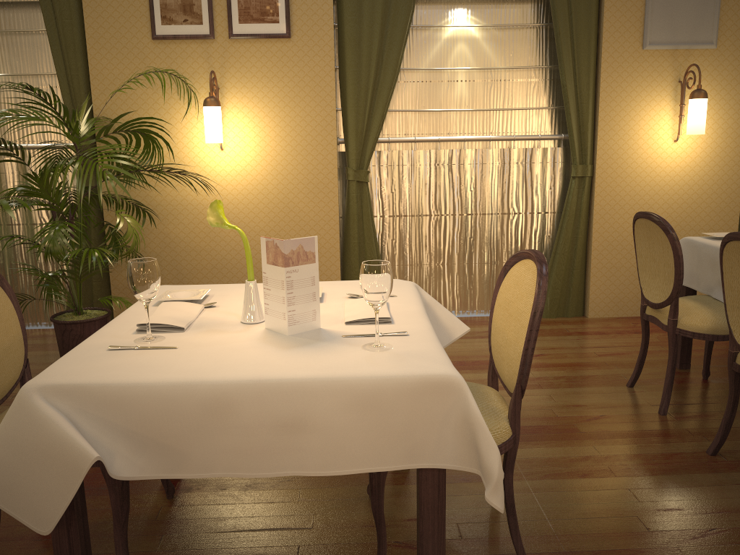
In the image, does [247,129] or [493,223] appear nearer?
[247,129]

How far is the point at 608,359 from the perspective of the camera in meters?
3.86

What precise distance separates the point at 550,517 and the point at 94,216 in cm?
367

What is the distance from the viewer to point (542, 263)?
74.1 inches

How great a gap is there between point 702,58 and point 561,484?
3.44 m

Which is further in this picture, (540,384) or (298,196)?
(298,196)

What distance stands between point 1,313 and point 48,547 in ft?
2.57

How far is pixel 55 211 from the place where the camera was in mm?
3945

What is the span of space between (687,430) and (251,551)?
2.00 metres

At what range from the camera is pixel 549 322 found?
15.4 ft

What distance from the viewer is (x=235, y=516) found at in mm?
2276

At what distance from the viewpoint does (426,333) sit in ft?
5.97

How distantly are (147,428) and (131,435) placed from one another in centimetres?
5

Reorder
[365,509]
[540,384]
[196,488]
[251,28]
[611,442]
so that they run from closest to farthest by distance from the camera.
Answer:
1. [365,509]
2. [196,488]
3. [611,442]
4. [540,384]
5. [251,28]

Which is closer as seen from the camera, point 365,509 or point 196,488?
point 365,509

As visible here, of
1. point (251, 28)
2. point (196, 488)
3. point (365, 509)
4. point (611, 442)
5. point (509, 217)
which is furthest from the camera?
point (509, 217)

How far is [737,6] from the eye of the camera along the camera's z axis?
14.4ft

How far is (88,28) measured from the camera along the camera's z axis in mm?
4253

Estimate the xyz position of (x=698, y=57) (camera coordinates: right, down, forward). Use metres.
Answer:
(2.28, -1.53, 4.45)

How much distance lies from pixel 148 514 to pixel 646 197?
3.91m

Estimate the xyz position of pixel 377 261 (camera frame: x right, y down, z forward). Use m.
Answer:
(0.02, -0.04, 1.69)

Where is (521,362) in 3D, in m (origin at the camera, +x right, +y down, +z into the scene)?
(0.44, 0.24, 1.84)

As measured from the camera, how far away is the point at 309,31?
431cm
